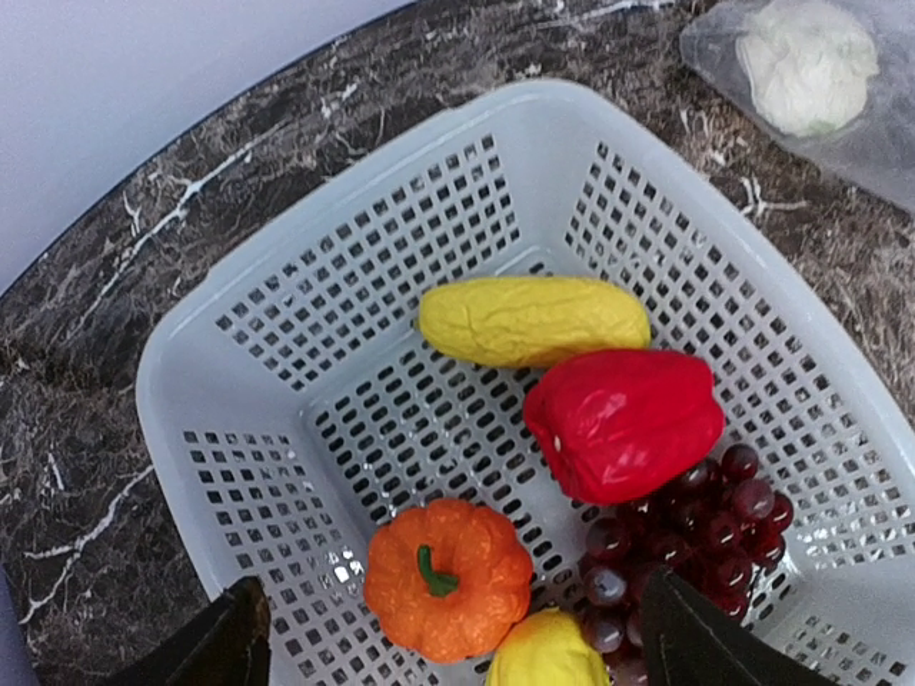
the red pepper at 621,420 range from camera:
191 millimetres
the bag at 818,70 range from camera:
244 millimetres
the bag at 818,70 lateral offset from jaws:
right: 266 millimetres
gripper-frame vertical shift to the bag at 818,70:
up: 169 millimetres
